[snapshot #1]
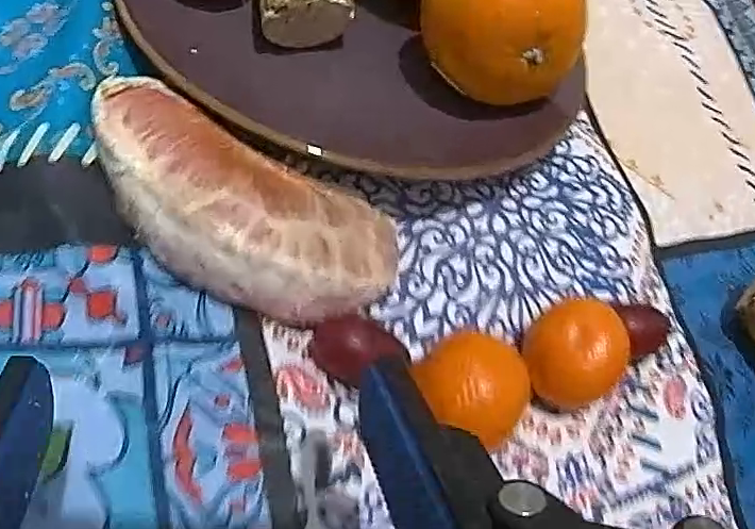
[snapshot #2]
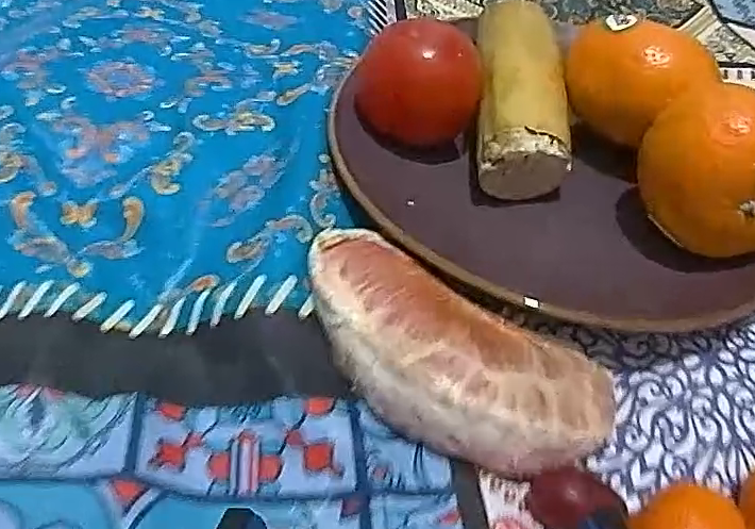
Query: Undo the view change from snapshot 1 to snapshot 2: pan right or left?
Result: right
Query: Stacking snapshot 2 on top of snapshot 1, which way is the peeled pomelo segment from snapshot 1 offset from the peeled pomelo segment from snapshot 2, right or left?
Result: left
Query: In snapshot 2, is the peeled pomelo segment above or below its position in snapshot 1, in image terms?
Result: below
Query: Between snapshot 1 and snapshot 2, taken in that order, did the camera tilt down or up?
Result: up
